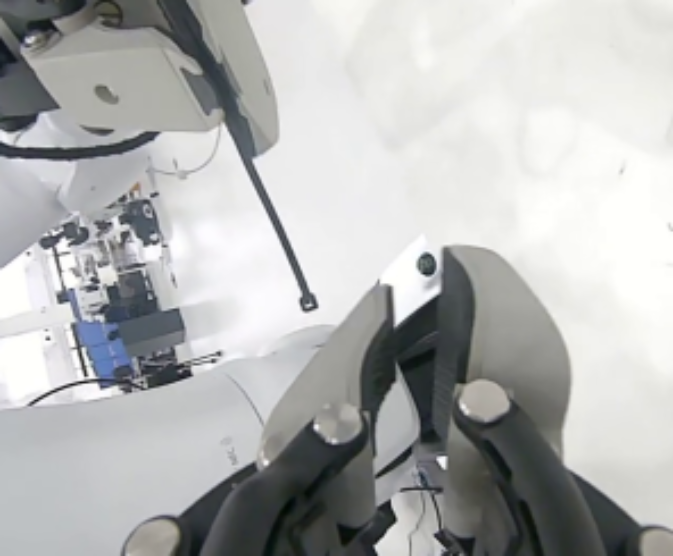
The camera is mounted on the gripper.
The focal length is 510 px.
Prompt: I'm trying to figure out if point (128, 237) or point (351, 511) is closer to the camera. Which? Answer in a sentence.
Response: Point (351, 511) is nearer.

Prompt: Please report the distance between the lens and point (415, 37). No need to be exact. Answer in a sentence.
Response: It's roughly 39 cm from the lens.

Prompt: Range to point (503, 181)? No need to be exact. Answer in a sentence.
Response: Point (503, 181) sits about 34 cm away.

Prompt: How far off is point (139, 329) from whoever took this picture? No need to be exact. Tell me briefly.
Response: Looks like 420 cm.

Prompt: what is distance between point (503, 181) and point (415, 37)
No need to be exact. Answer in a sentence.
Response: My estimate is 14 cm.

